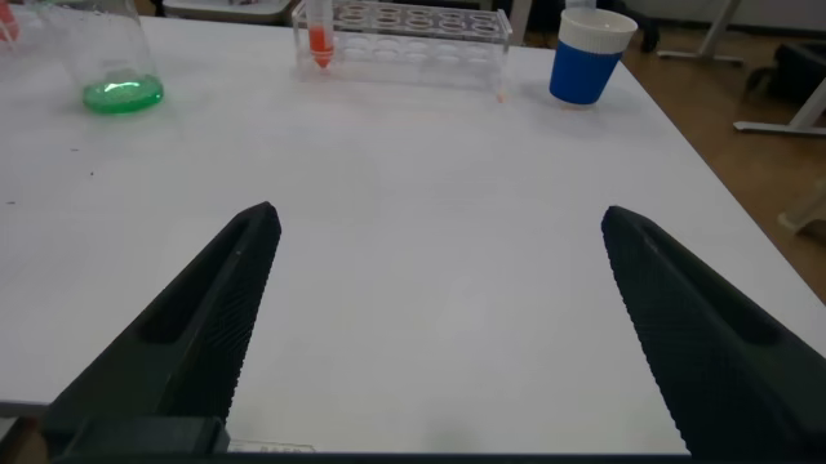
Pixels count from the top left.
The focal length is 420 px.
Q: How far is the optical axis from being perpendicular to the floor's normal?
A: 44 degrees.
